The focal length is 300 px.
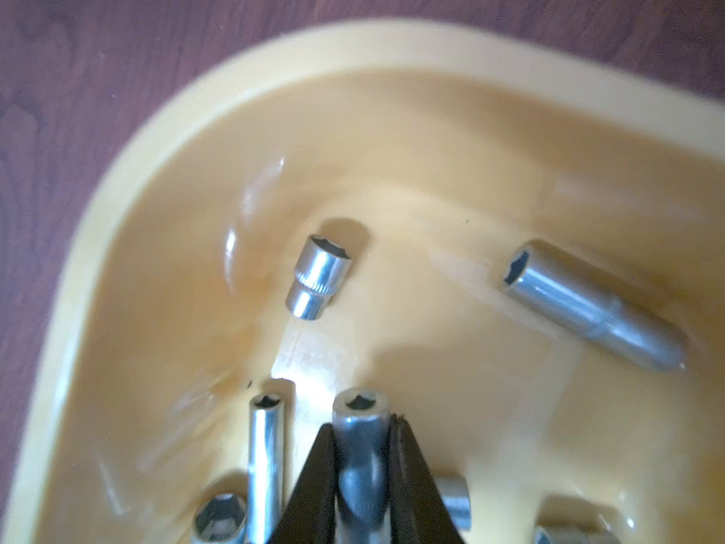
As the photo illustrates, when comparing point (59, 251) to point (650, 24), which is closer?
point (650, 24)

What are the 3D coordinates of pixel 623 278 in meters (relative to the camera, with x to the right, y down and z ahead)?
(0.080, 0.002, 0.091)

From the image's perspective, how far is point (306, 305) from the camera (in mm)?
98

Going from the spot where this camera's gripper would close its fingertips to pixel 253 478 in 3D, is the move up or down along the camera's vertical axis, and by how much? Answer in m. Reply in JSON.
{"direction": "down", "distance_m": 0.018}

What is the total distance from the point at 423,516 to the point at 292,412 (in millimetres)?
62

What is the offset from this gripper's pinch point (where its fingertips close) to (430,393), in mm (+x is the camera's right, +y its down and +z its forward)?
(20, -11, 8)

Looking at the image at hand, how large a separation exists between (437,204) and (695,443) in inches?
4.05

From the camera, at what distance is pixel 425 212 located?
9.7cm

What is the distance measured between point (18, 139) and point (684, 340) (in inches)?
8.83

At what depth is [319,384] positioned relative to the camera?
108mm

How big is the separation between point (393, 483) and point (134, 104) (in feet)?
0.454

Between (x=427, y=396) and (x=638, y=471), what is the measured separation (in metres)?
0.070

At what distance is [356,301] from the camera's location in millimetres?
103

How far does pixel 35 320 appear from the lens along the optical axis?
12.1 centimetres

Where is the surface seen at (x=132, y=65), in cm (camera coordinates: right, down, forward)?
(-7.9, -6.6, 10.6)

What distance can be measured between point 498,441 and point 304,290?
0.263ft

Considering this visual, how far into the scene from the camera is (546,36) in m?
0.090

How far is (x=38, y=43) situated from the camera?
4.29 inches

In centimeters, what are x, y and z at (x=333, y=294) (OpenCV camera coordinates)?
(-0.9, 0.7, 9.9)

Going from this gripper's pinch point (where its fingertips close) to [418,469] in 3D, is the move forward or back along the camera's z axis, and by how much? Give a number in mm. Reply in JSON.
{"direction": "back", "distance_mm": 23}

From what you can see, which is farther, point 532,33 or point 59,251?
point 59,251

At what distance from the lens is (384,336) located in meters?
0.103

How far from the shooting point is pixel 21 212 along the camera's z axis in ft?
0.383

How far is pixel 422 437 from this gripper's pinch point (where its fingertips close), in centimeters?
2.0
